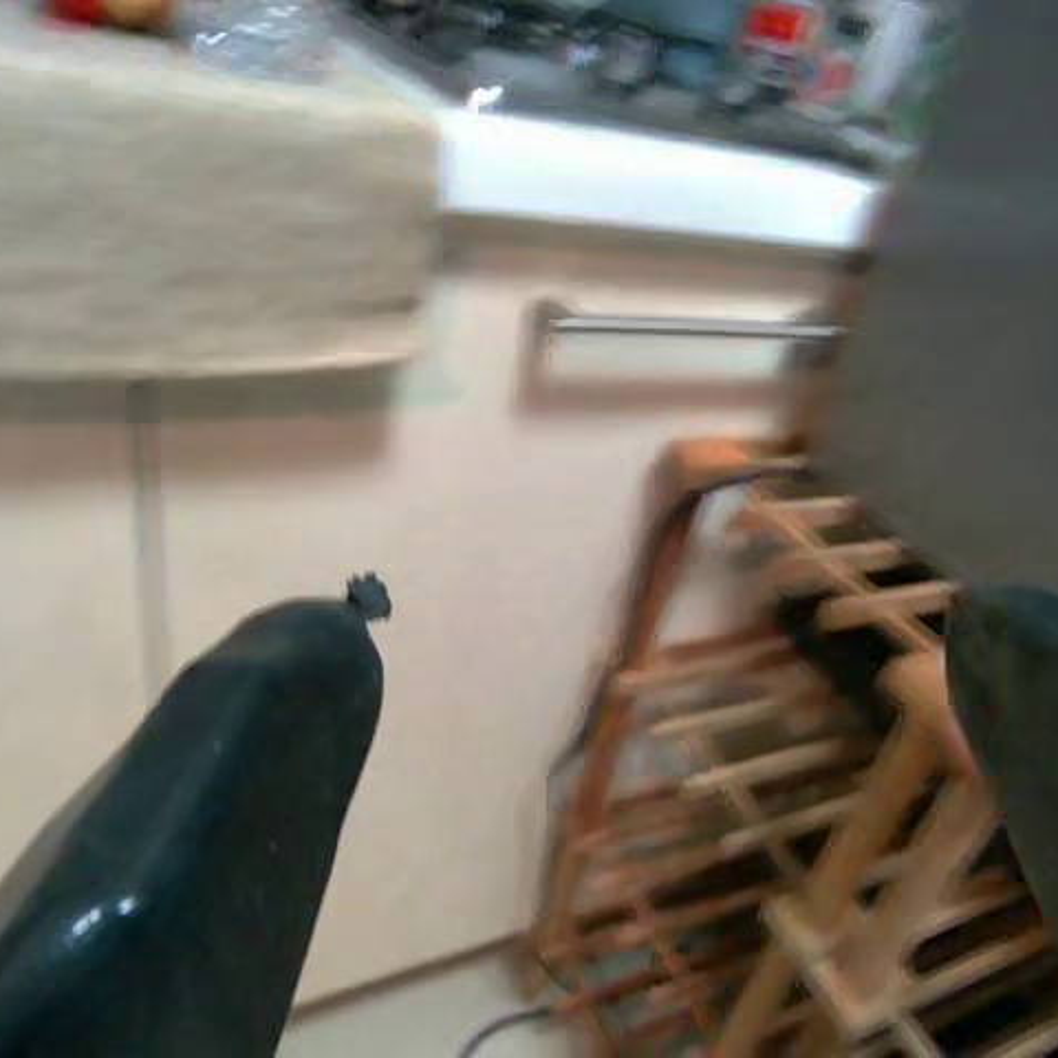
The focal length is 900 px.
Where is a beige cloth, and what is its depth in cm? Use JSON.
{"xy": [106, 208], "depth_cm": 33.4}
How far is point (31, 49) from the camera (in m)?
0.327
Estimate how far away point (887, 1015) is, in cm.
44.7
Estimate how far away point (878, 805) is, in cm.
43.1
